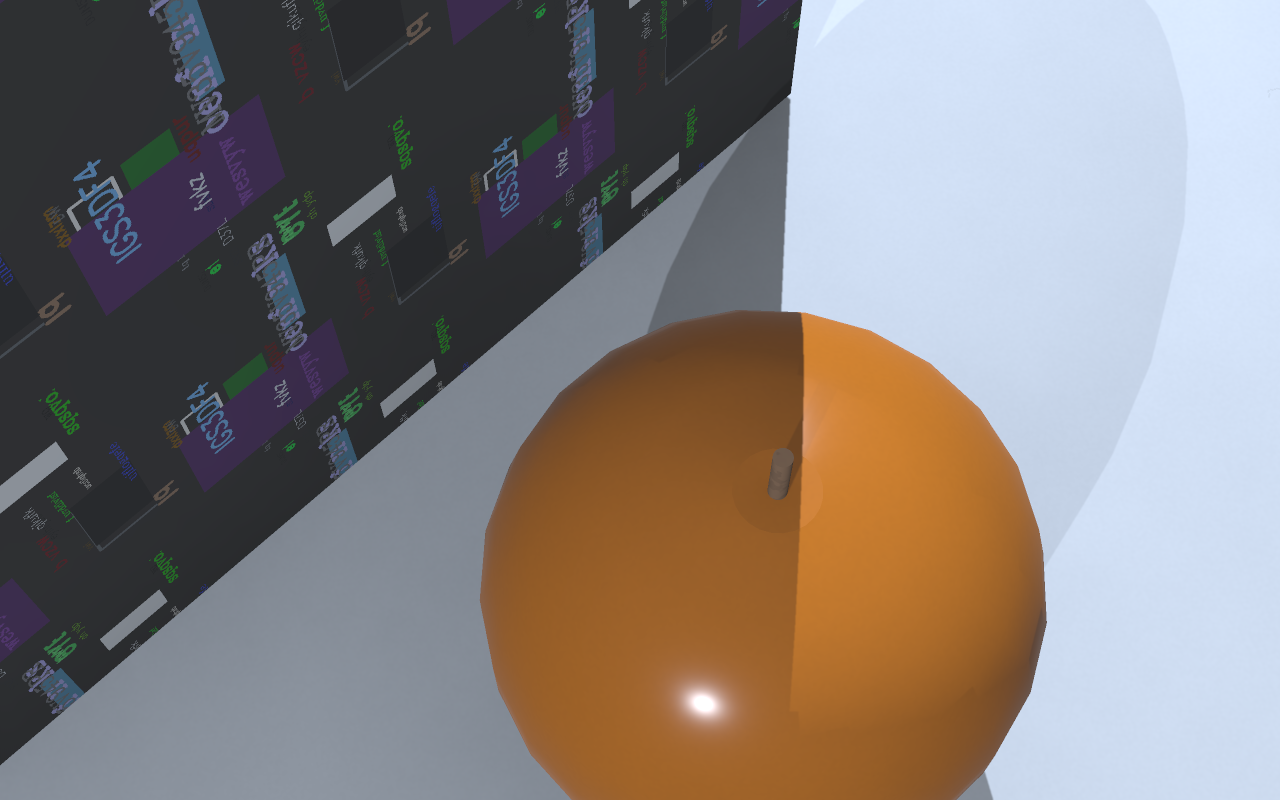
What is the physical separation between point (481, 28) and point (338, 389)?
0.067m

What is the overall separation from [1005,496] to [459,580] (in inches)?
3.83

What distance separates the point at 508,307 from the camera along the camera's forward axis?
0.313 meters

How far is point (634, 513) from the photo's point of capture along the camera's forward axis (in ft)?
0.765

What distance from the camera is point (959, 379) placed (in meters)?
0.317

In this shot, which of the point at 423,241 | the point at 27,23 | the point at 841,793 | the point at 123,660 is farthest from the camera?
the point at 123,660

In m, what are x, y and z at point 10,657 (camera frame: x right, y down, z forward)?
(-0.089, 0.036, 0.268)

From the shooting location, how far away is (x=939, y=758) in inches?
9.32

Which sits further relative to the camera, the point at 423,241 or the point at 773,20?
the point at 773,20

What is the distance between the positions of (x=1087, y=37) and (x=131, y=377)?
7.57 inches

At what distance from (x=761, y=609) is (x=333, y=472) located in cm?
10.3

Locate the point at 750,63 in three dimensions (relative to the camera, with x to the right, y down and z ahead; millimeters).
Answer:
(19, -57, 318)

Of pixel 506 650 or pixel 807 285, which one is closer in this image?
pixel 506 650

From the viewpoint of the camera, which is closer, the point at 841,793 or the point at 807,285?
the point at 841,793

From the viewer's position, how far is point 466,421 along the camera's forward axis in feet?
1.031

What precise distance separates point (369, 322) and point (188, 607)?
0.193ft

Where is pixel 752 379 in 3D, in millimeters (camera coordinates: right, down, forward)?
(14, -3, 240)

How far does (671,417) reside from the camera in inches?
9.37

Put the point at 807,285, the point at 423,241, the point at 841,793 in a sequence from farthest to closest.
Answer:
1. the point at 807,285
2. the point at 423,241
3. the point at 841,793

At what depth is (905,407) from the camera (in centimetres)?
24.2

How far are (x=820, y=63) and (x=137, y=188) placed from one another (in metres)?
0.163

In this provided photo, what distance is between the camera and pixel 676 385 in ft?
0.794

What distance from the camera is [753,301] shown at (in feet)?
1.062
